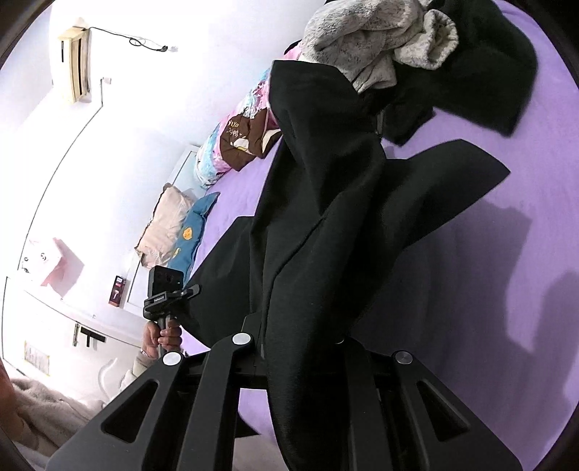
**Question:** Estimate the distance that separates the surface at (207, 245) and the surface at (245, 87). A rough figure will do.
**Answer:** 3 ft.

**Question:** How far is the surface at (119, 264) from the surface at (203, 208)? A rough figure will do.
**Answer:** 3 ft.

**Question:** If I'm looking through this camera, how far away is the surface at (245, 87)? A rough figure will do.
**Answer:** 4 ft.

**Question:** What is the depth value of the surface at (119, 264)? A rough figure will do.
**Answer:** 4 ft.

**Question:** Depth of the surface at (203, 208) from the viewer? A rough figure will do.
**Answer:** 4 ft.

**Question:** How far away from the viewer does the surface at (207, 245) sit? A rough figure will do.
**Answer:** 4 ft.

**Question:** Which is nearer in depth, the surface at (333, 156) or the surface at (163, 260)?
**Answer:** The surface at (333, 156).

